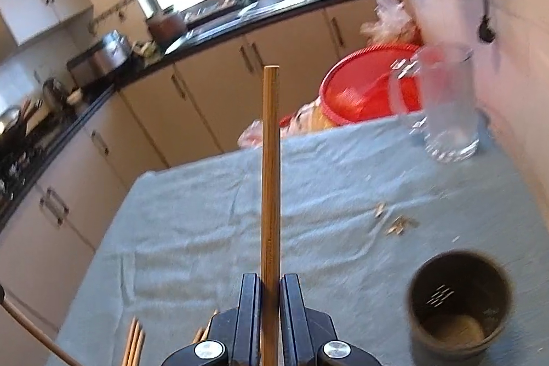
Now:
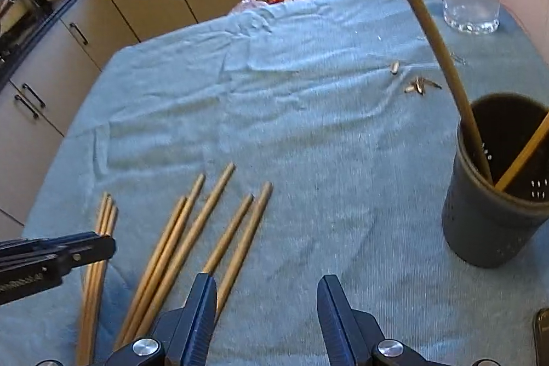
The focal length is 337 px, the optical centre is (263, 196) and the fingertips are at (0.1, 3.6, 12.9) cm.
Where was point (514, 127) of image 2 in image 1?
[458, 279]
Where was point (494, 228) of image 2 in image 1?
[445, 362]
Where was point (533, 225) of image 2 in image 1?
[481, 353]
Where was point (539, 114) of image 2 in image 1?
[479, 264]
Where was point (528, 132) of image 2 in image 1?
[471, 281]
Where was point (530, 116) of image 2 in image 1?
[472, 267]
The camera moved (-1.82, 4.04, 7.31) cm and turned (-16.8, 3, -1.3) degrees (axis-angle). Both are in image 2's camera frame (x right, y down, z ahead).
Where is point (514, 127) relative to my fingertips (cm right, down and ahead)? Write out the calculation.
Same point in image 1: (458, 279)
Lens distortion: too large to triangulate
Depth by eye ≈ 17.0 cm
Right of the camera ≈ 16.2 cm
Down from the camera ≈ -4.4 cm
From the fingertips = (right, down, depth) - fingertips = (16.2, -4.4, 17.0) - (0.1, 3.6, 12.9) = (16.1, -8.0, 4.1) cm
Between the fingers? no
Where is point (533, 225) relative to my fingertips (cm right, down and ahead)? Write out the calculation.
Same point in image 1: (481, 353)
Lens distortion: too large to triangulate
Depth by eye ≈ 14.1 cm
Right of the camera ≈ 15.0 cm
Down from the camera ≈ 1.6 cm
From the fingertips = (right, down, depth) - fingertips = (15.0, 1.6, 14.1) - (0.1, 3.6, 12.9) = (14.9, -2.0, 1.2) cm
Between the fingers? no
